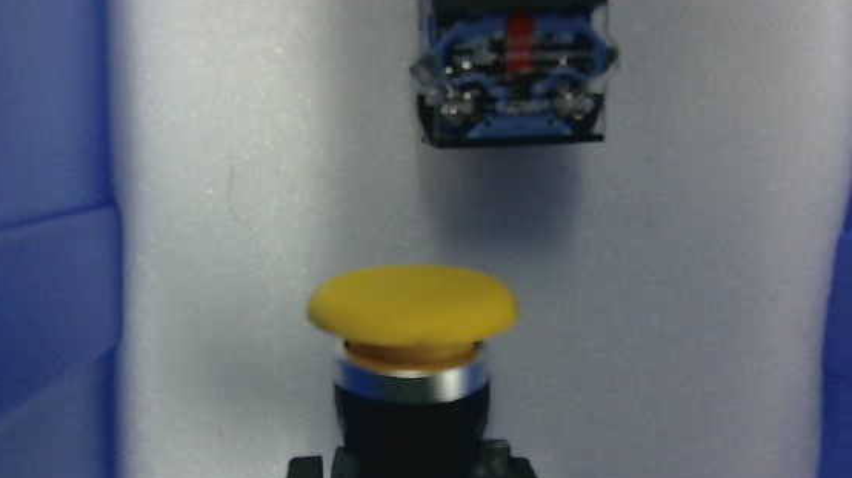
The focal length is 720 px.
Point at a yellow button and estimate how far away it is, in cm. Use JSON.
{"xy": [429, 308], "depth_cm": 14.2}
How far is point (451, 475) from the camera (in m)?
0.133
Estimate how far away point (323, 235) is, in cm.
17.7
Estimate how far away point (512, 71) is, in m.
0.132
